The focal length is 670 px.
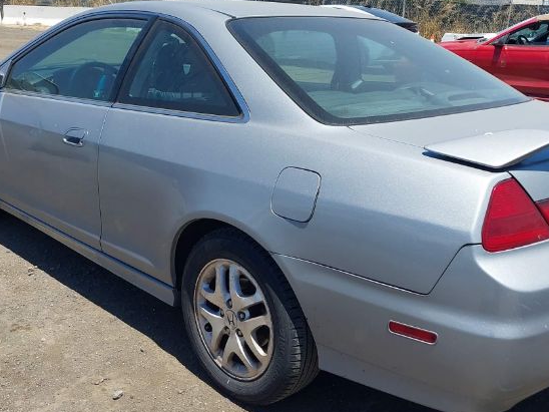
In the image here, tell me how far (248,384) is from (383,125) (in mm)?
1170

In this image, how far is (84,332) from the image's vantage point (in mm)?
3454

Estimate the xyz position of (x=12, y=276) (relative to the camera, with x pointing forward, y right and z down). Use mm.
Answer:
(4104, -1549, 414)

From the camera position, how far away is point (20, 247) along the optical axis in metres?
4.54

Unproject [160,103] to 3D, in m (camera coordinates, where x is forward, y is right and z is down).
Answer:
(3.09, -0.52, -0.47)

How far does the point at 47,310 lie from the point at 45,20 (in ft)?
92.4

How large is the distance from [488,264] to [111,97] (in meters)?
2.10

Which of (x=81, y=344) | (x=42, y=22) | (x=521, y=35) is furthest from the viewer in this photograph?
(x=42, y=22)

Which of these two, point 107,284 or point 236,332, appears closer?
point 236,332

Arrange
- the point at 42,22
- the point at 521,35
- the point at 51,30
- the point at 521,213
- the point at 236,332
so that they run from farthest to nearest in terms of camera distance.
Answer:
1. the point at 42,22
2. the point at 521,35
3. the point at 51,30
4. the point at 236,332
5. the point at 521,213

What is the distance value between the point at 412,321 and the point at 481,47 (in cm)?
872

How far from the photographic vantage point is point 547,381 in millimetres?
2156

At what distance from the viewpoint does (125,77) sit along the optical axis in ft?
10.8

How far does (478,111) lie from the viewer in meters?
2.79

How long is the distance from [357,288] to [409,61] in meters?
1.41

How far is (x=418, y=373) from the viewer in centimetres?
217

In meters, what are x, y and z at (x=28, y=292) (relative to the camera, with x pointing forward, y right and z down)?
(3.89, -1.38, 0.48)

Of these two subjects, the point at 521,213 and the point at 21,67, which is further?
the point at 21,67

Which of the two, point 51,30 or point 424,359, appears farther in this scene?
point 51,30

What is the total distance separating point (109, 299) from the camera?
12.5 ft

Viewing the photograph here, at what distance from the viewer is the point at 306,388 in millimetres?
2951

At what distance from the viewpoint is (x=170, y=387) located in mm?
2963

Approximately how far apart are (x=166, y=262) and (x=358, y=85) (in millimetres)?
1153
